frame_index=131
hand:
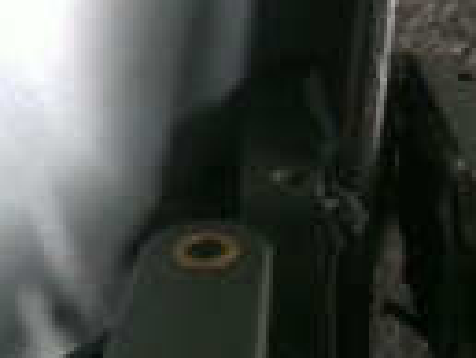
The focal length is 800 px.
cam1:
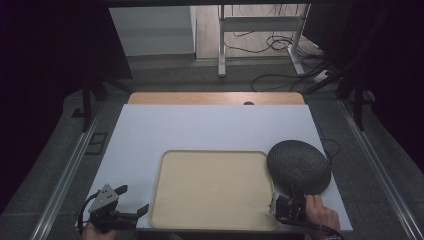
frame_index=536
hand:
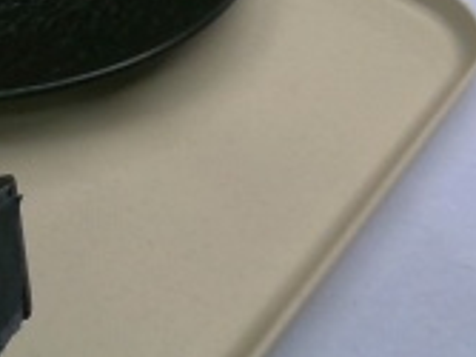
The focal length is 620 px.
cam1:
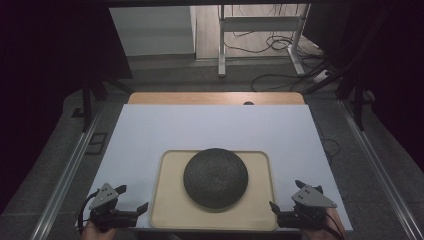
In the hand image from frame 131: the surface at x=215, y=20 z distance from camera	9.3 centimeters
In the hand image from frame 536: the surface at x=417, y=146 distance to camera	20.6 centimeters
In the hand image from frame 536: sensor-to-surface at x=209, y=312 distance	17.3 centimeters
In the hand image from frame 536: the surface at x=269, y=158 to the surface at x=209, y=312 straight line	5.8 centimeters
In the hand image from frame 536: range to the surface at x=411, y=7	26.1 centimeters
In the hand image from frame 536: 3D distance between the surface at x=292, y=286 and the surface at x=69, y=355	6.3 centimeters
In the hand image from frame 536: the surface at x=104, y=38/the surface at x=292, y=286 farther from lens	the surface at x=104, y=38
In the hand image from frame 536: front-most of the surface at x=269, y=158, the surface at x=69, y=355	the surface at x=69, y=355
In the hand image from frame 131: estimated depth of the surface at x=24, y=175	7.4 centimeters
